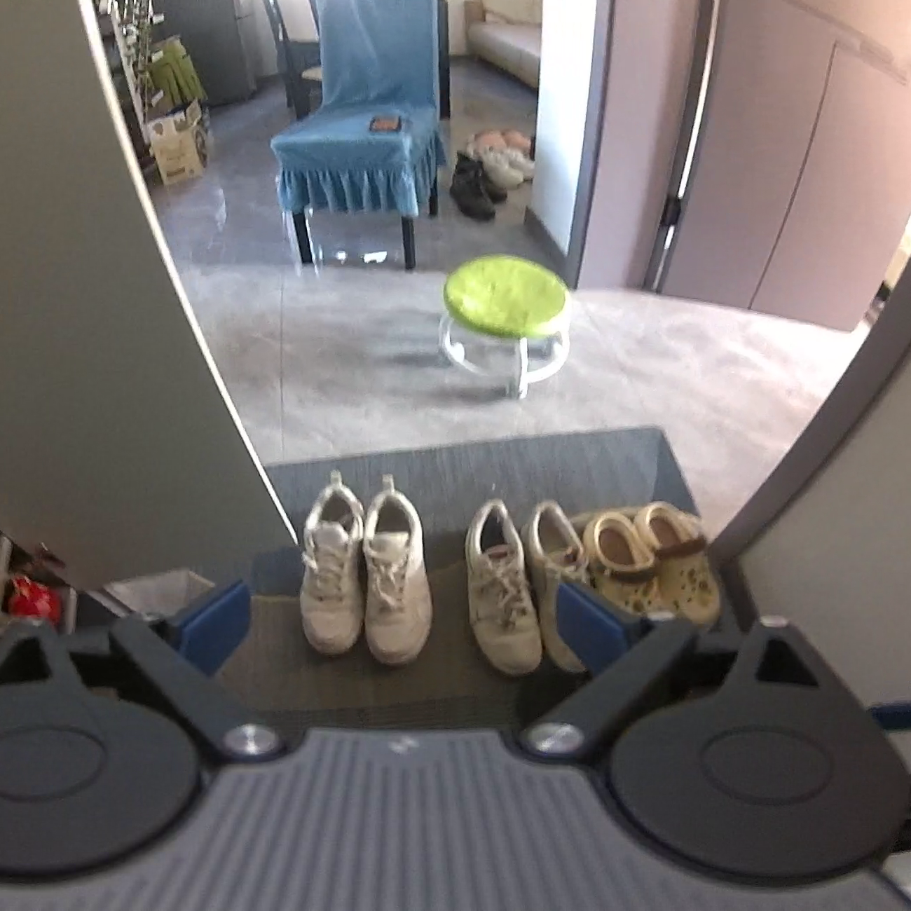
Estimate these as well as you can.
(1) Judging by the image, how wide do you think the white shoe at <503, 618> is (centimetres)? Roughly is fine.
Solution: Roughly 9cm.
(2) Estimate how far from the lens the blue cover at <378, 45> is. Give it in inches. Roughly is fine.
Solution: Roughly 45in.
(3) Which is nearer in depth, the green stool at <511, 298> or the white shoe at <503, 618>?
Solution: The white shoe.
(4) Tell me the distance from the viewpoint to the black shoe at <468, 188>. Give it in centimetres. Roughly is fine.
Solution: Roughly 162cm.
